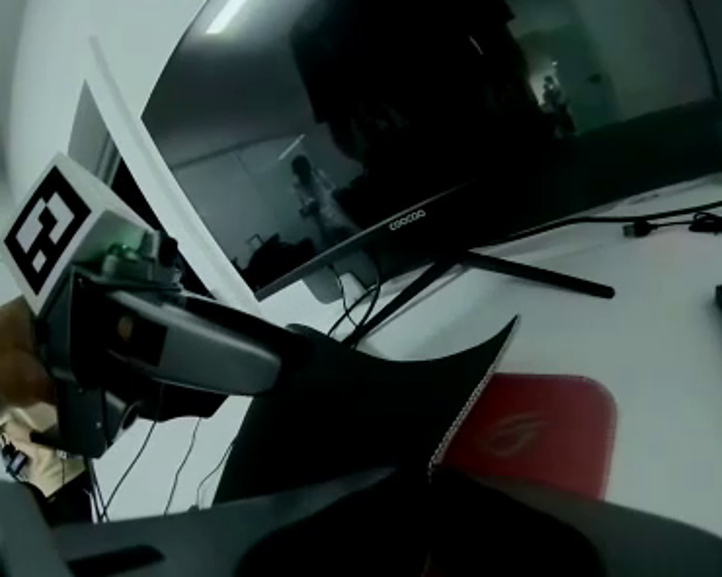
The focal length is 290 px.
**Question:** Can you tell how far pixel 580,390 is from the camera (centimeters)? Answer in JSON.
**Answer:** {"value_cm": 13.7}

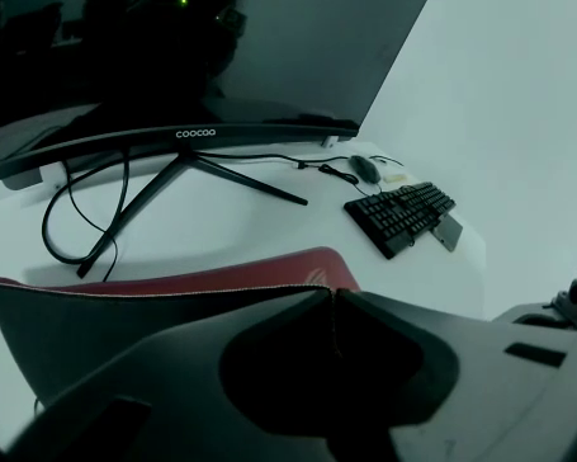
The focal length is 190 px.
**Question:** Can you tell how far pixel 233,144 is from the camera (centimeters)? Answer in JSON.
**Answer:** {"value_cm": 35.5}

